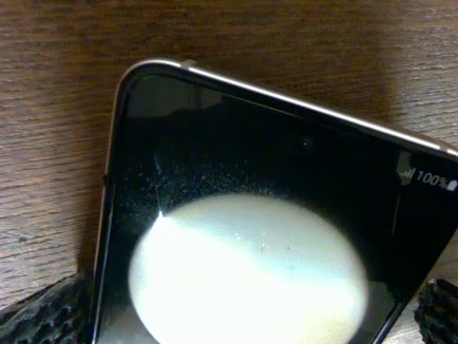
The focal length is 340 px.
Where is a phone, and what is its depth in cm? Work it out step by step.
Location: (285, 206)
Opposite edges: (102, 206), (445, 245)
Apparent size = sqrt((445 - 102)^2 + (245 - 206)^2) = 345 px
Actual size ≈ 8.1 cm
Depth = focal length * actual size / apparent size = 340 * 8.1 / 345 = 8.0 cm
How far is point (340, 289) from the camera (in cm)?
8.7
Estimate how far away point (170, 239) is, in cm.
8.0
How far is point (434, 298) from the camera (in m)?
0.09
